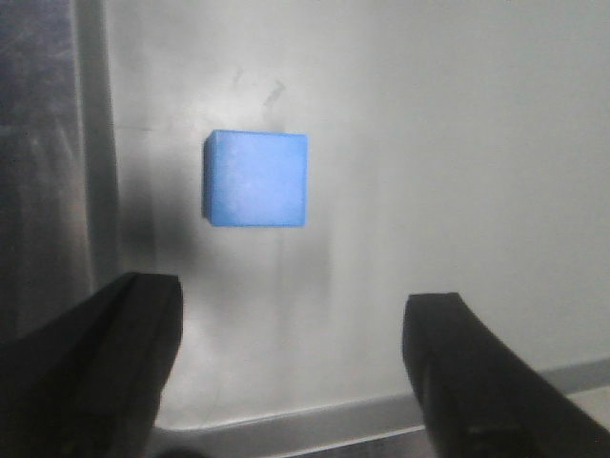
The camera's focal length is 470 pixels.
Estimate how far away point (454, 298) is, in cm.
11.1
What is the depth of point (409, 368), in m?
0.111
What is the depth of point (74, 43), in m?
0.182
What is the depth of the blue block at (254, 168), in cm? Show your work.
True span ≈ 3.3 cm
Opposite edges: (253, 226), (256, 132)
Span in pixels = √((256 − 253)² + (226 − 132)²) = 94 px
Distance = focal length × true span ÷ span in pixels = 470 × 3.3 ÷ 94 = 16.5 cm
